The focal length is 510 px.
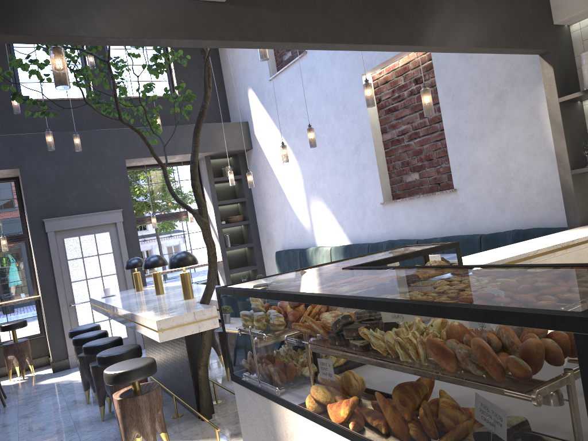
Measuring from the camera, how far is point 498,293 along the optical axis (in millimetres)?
1191

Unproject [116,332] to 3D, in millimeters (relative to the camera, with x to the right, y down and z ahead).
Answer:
(-2721, 1650, 7822)

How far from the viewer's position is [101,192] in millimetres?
7877

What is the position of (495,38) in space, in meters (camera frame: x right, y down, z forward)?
(1.40, -1.30, 3.54)

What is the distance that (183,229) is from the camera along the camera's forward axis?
30.3ft

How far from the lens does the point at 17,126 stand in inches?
318

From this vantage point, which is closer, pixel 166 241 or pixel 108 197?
pixel 108 197

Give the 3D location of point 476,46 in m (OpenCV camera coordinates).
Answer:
(1.23, -1.21, 3.44)

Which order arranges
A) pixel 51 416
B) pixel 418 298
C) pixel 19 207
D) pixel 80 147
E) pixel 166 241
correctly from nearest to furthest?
pixel 418 298, pixel 51 416, pixel 80 147, pixel 19 207, pixel 166 241

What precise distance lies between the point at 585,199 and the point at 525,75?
1.21 metres

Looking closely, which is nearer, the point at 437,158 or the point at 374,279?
the point at 374,279

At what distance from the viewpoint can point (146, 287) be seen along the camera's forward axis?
6.50m

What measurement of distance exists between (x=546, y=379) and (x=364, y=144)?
221 inches

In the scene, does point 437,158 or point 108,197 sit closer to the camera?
point 437,158

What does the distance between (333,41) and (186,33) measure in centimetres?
86

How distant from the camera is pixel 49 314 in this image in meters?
7.40

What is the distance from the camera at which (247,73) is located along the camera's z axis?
29.3 feet

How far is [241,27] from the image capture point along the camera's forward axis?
103 inches

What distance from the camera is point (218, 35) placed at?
2538 millimetres

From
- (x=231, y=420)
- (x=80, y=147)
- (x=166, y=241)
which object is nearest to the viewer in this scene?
(x=231, y=420)

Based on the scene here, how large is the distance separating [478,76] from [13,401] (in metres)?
6.37

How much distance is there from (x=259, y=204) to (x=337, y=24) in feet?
21.3

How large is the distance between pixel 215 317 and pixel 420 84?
3568 mm
